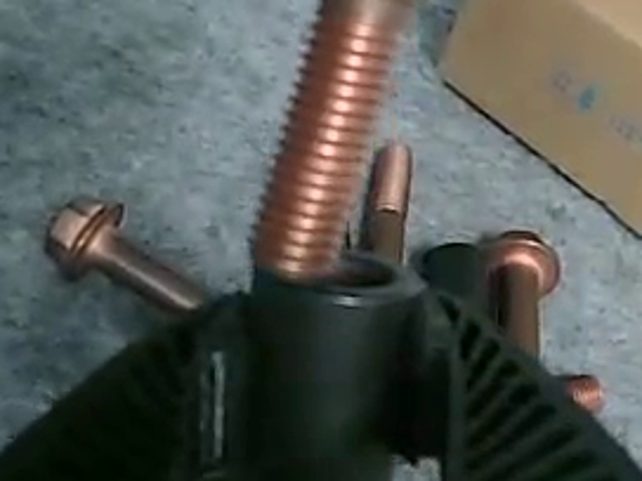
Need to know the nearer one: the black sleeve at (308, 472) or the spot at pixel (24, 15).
black sleeve at (308, 472)
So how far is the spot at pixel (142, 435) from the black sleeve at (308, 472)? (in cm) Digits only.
2.4
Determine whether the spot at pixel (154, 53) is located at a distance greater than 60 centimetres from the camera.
nope
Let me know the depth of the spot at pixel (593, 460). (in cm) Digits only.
9.7
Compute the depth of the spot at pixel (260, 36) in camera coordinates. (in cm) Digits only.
31.4
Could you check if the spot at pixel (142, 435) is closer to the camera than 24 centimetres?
yep
